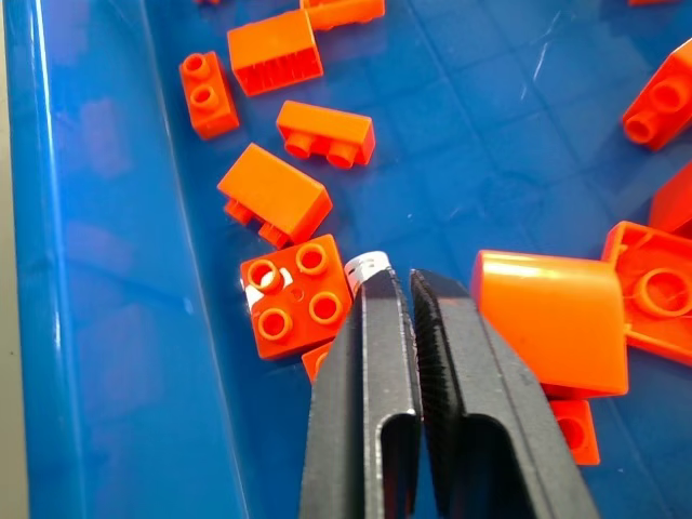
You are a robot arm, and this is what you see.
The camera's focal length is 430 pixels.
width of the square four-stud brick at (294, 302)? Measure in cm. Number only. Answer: 3.0
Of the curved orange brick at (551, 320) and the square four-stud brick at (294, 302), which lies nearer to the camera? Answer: curved orange brick
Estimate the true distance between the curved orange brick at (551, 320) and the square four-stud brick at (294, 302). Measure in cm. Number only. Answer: 7.0
